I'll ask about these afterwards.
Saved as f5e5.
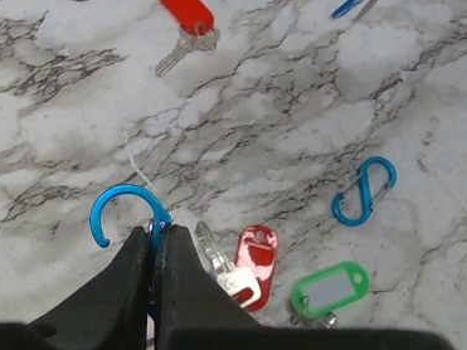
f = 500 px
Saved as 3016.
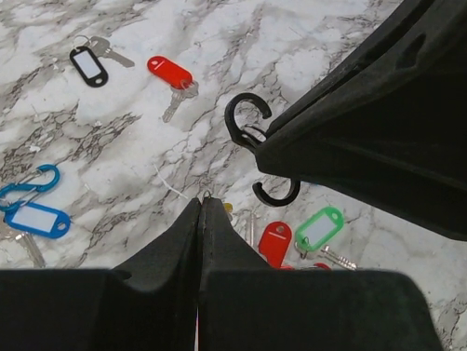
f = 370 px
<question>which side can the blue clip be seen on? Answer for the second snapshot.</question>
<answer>Left.</answer>
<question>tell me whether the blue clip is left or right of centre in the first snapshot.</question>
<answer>Right.</answer>
